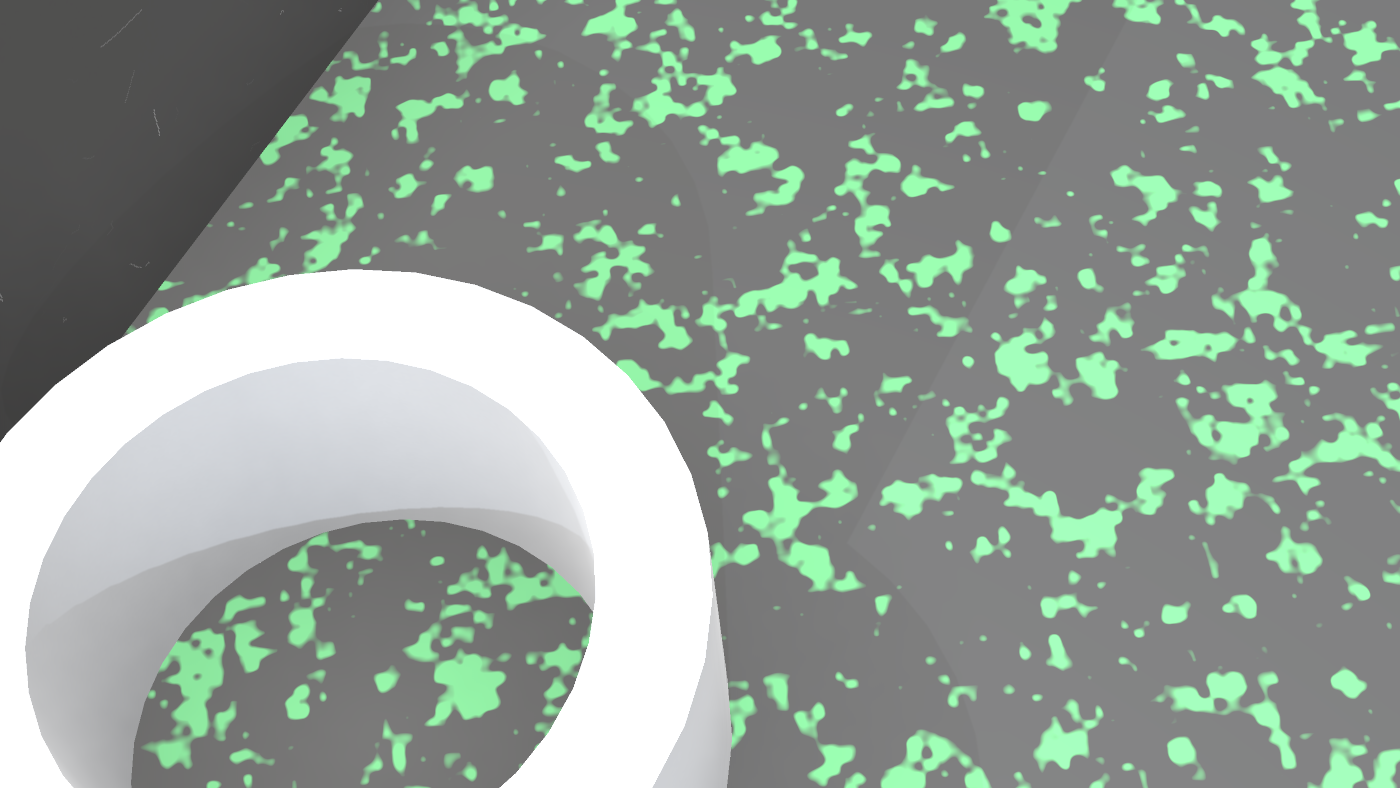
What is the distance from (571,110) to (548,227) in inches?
1.03

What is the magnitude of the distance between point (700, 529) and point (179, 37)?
0.131m

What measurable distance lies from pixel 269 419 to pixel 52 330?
5.6 centimetres

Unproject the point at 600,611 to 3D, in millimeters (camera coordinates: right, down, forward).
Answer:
(-13, 28, 280)

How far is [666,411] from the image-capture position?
0.352 m

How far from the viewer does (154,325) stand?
0.309 m

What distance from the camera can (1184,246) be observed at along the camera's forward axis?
36.2cm

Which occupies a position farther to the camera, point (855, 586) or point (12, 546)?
point (855, 586)

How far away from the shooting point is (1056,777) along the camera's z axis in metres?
0.314

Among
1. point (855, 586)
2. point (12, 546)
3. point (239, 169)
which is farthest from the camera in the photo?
point (239, 169)

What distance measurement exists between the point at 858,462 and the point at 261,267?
0.363 feet

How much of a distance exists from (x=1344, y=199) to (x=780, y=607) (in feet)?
0.401

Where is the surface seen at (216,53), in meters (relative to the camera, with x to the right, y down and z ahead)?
(-0.081, -0.057, 0.361)

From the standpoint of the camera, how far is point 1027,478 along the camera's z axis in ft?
1.118

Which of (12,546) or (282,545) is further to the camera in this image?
(282,545)

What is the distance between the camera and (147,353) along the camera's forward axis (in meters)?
0.306

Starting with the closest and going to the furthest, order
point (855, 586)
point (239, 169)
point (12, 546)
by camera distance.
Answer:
1. point (12, 546)
2. point (855, 586)
3. point (239, 169)

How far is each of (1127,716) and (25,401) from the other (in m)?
0.182

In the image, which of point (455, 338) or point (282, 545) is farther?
point (282, 545)

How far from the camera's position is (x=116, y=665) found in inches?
12.52

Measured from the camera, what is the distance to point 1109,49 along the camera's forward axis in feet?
1.266

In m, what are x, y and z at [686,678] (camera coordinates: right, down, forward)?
(-0.002, 0.036, 0.274)

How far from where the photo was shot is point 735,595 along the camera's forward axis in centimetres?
33.3
